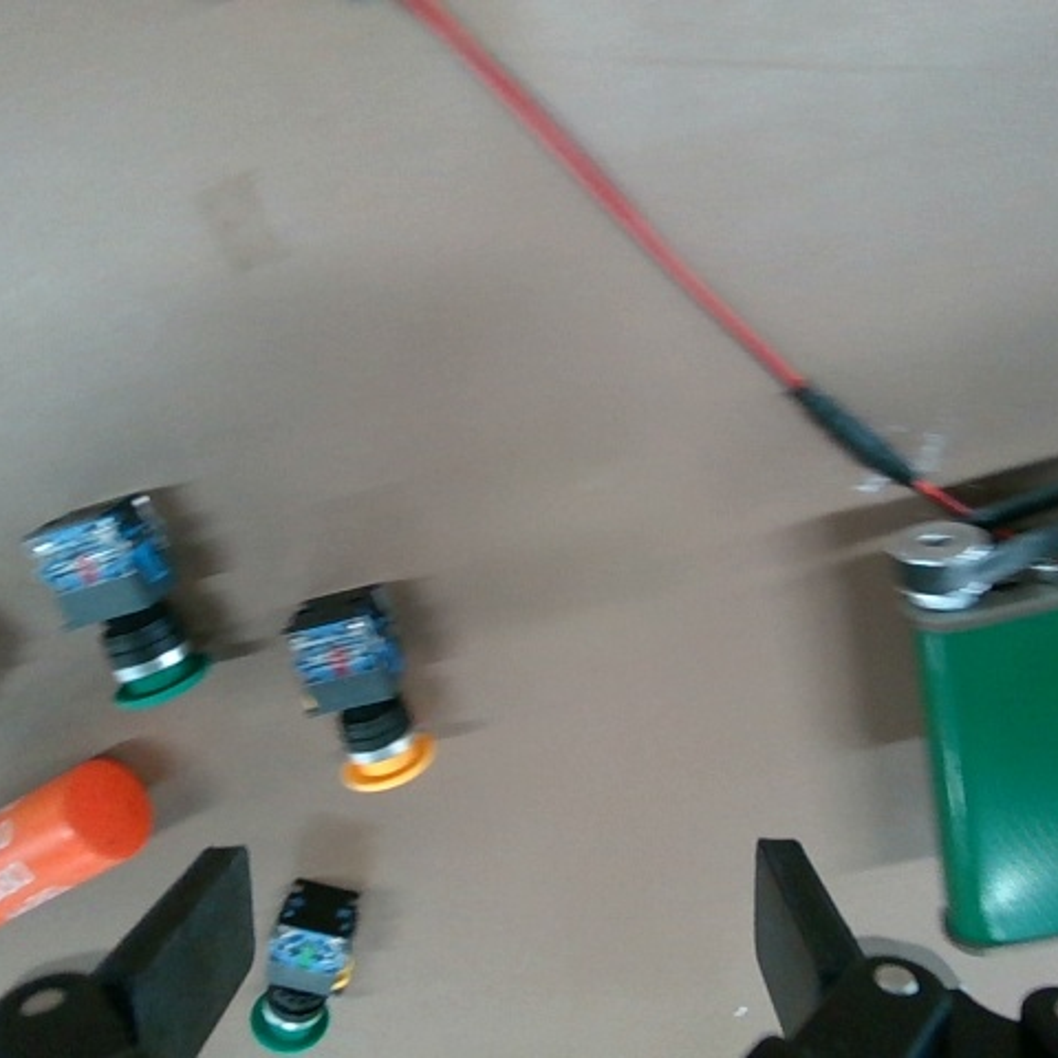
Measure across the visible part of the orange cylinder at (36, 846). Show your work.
True size ≈ 4.2 cm
Edge pixels: (13, 804), (61, 890)
Size in pixels = √((61 − 13)² + (890 − 804)²) = 98 px
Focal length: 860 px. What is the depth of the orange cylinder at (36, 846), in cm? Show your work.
Distance = focal length × true size ÷ size in pixels = 860 × 4.2 ÷ 98 = 36.9 cm
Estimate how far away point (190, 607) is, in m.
0.352
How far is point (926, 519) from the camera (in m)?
0.335
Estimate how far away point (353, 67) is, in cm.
27.1
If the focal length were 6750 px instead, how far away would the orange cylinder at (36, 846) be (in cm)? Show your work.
Distance = focal length × true size ÷ size in pixels = 6750 × 4.2 ÷ 98 = 289.3 cm
